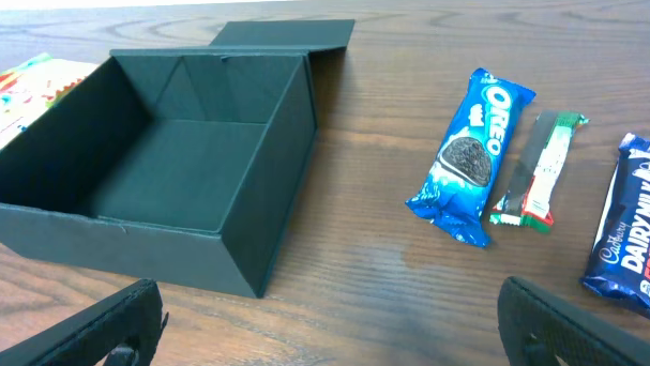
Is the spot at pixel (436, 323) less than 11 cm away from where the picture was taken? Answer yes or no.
No

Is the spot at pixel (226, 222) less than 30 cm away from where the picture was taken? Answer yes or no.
Yes

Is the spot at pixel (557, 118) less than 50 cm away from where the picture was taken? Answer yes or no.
Yes

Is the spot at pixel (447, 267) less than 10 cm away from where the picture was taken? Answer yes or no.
No

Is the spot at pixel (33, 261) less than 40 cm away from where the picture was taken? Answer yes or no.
Yes

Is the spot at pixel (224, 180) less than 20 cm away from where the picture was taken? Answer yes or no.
No

